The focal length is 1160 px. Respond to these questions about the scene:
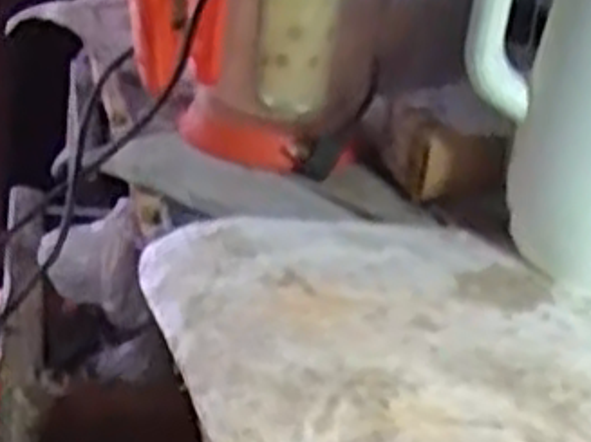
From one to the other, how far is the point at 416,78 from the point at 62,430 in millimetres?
490

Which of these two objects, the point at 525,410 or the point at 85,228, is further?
the point at 85,228

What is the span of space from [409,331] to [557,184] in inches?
6.38

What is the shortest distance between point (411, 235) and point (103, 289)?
0.705ft

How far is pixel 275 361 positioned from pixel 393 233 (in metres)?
0.226

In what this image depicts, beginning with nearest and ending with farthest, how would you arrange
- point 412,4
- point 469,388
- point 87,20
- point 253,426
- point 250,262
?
point 253,426, point 469,388, point 250,262, point 412,4, point 87,20

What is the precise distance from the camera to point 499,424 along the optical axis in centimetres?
58.7

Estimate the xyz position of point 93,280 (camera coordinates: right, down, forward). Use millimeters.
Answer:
(-141, 42, 807)

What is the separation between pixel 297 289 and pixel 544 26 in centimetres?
26.5

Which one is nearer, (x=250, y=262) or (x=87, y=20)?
(x=250, y=262)

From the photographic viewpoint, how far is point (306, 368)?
0.605m

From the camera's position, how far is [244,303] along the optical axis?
66.8 centimetres

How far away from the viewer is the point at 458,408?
0.595m

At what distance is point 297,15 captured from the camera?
0.917 metres

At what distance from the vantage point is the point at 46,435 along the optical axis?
0.732 metres

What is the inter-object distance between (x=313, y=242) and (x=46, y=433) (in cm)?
20.9

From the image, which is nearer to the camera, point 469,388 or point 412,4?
point 469,388

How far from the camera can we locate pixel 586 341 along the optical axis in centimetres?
68.9

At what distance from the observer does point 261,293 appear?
2.239 feet

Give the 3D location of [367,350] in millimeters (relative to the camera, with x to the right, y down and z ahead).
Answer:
(39, 71, 630)

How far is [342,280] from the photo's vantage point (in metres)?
0.706

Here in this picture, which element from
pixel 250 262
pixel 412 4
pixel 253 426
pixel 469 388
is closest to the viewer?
pixel 253 426

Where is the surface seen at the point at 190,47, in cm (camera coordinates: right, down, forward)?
(-8.3, -13.8, 92.0)
